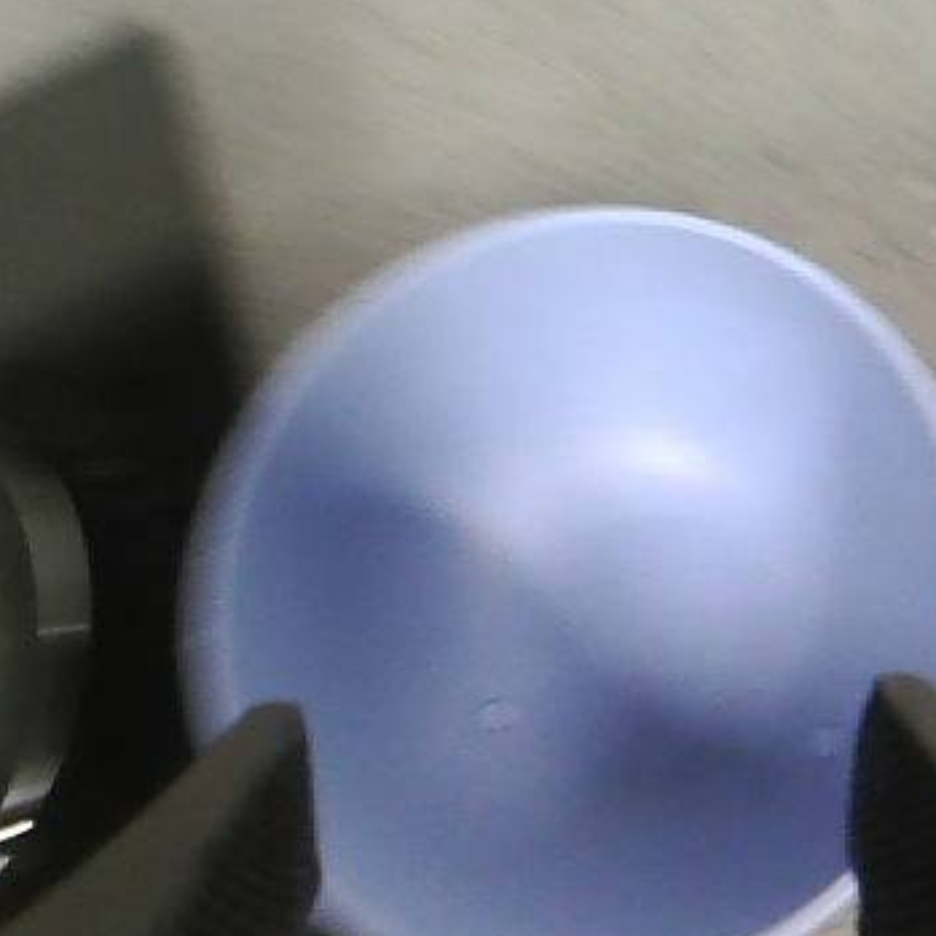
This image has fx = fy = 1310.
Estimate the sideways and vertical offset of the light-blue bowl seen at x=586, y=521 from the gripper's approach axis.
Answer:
Right by 0.1 inches and down by 2.3 inches.
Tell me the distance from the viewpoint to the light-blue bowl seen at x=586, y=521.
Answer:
12.2 inches.
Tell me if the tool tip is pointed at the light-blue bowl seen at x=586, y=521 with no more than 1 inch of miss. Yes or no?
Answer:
No.
